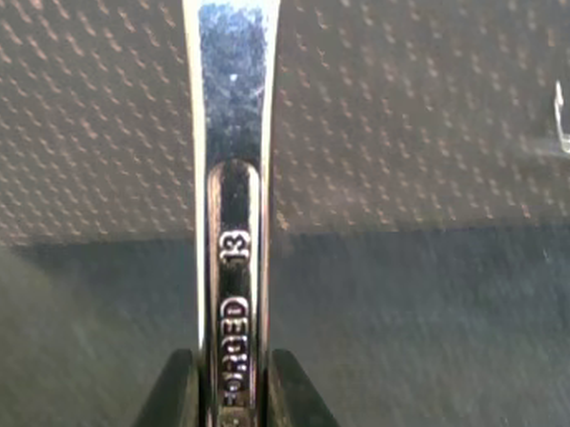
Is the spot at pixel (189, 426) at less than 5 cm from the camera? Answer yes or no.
No

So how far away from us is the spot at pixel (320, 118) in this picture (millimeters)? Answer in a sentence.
Seen from the camera, the spot at pixel (320, 118) lies at a depth of 367 mm.

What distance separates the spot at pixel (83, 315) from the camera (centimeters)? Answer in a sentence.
Along the camera's viewing axis, the spot at pixel (83, 315) is 42.6 cm out.

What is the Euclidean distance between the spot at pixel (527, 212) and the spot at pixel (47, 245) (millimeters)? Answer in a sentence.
The 3D distance between the spot at pixel (527, 212) and the spot at pixel (47, 245) comes to 402 mm.

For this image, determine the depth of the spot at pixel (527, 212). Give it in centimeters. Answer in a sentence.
The spot at pixel (527, 212) lies at roughly 42.8 cm from the camera.

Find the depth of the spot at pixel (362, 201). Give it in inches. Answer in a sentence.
The depth of the spot at pixel (362, 201) is 16.7 in.

